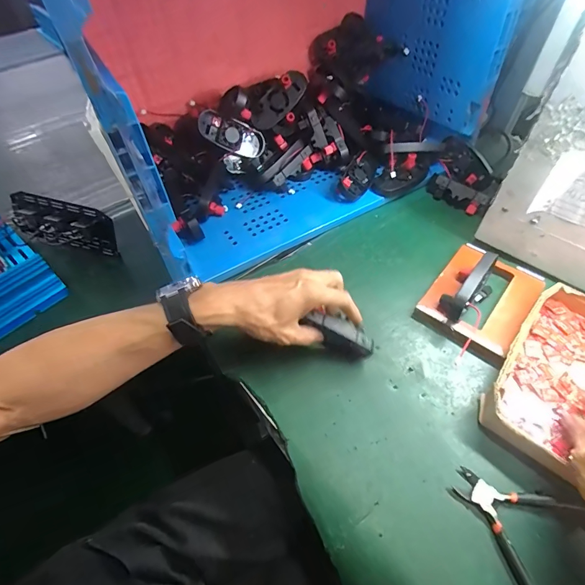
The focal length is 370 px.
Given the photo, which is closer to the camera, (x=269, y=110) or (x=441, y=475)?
(x=441, y=475)

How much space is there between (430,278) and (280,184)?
0.30 metres

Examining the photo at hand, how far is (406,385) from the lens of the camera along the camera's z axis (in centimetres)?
44.5

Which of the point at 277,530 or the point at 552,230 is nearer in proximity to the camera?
the point at 277,530

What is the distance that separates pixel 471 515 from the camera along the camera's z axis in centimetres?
36.0

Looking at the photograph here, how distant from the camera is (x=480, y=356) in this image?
1.528 feet

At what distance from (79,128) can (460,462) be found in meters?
1.04

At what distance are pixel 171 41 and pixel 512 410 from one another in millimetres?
765

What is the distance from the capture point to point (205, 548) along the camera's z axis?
16.59 inches

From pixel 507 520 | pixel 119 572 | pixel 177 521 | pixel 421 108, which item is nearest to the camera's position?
pixel 507 520

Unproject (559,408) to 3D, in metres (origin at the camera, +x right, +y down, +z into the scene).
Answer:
(0.295, 0.128, 0.404)

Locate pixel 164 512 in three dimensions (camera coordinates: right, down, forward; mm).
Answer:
(-159, 272, 453)

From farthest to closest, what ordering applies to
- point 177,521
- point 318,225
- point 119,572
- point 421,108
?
point 421,108 > point 318,225 > point 177,521 > point 119,572

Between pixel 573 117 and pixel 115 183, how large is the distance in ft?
2.44

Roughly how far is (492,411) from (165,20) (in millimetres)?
740

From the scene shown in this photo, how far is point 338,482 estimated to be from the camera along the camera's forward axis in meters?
0.38

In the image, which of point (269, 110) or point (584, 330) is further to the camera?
point (269, 110)

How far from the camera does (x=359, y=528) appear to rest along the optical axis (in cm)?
35.7

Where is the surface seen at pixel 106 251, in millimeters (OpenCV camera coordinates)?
(-303, -67, 596)

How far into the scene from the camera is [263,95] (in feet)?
2.14

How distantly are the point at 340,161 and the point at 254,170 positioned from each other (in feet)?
0.51

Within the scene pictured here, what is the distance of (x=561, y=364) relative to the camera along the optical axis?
44.4cm

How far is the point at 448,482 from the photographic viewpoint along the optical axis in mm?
379
